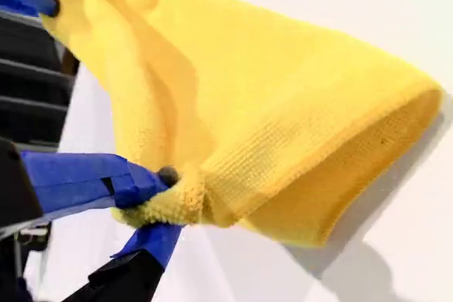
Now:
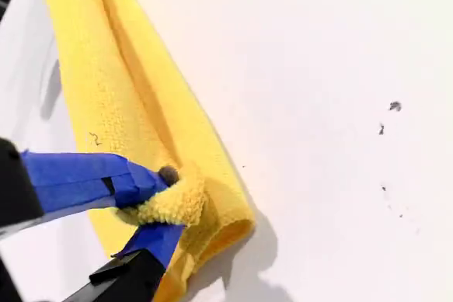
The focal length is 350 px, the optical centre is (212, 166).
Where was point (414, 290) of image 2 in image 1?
out of view
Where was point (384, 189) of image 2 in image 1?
out of view
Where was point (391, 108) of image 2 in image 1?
out of view
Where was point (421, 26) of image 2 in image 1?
out of view
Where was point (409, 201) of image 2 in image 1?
out of view
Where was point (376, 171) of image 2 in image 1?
out of view
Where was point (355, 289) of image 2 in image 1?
out of view
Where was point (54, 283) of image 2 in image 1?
out of view
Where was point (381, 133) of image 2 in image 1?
out of view
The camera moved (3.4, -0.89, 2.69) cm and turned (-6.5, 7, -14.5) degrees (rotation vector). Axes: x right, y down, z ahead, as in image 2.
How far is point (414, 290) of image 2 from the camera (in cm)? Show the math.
In image 1: out of view, so can't triangulate
Depth by eye ≈ 10.9 cm
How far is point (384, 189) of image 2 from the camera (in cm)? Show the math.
In image 1: out of view, so can't triangulate
Depth by eye ≈ 12.2 cm
